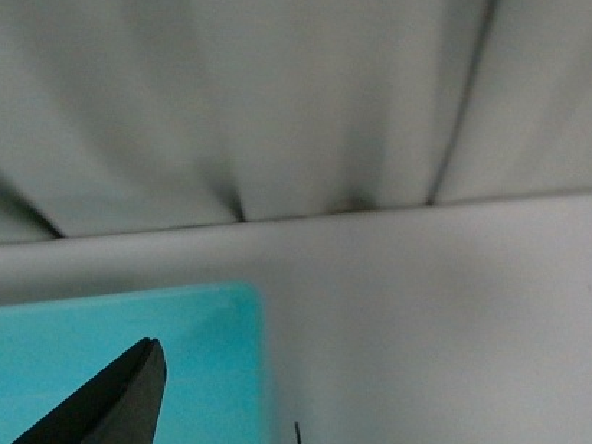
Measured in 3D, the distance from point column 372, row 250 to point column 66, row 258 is 205 millimetres.
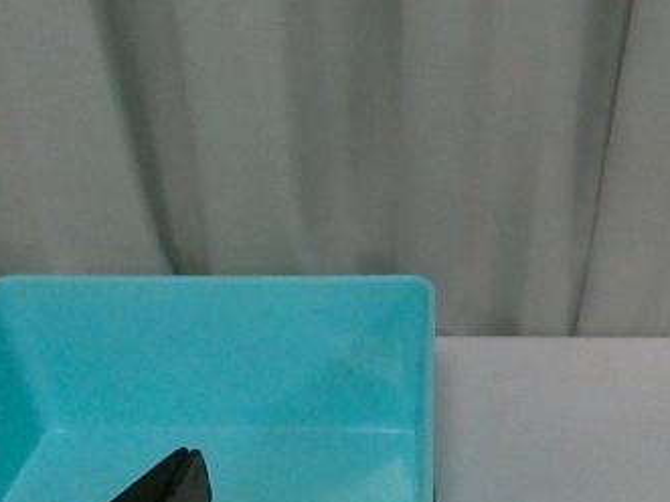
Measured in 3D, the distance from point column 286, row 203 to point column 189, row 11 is 124 millimetres.
